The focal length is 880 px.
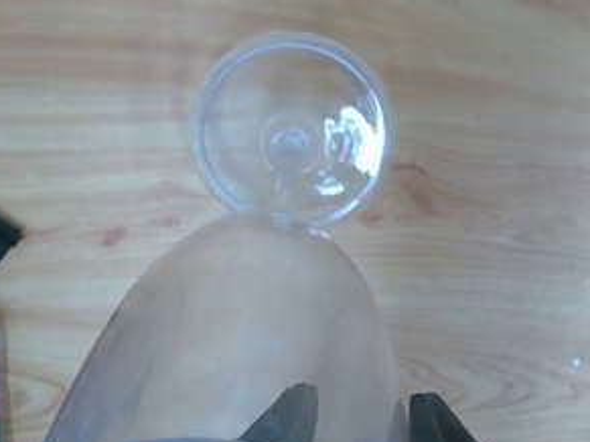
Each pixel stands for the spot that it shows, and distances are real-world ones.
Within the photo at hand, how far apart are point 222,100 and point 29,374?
0.132 m

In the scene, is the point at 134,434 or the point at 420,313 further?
the point at 420,313

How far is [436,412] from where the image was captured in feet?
0.396

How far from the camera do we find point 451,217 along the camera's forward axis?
32.8 cm

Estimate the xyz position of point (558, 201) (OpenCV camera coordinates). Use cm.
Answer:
(10.0, -0.7, 32.6)

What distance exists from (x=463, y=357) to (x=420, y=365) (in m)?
0.017

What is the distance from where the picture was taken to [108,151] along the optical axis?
326 mm

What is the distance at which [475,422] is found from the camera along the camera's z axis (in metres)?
0.348

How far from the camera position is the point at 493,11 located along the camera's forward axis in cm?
31.0

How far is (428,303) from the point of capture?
0.336m

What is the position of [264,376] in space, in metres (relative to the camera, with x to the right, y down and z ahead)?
(-0.004, 0.022, 0.121)

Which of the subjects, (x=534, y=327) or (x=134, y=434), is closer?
(x=134, y=434)

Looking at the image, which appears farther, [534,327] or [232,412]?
[534,327]

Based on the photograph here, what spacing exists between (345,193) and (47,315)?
0.123 meters

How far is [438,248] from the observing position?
0.331 meters

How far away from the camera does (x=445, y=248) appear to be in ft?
1.086

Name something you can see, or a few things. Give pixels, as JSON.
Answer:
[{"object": "held glass", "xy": [303, 327]}, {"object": "clear wine glass", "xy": [224, 378]}]
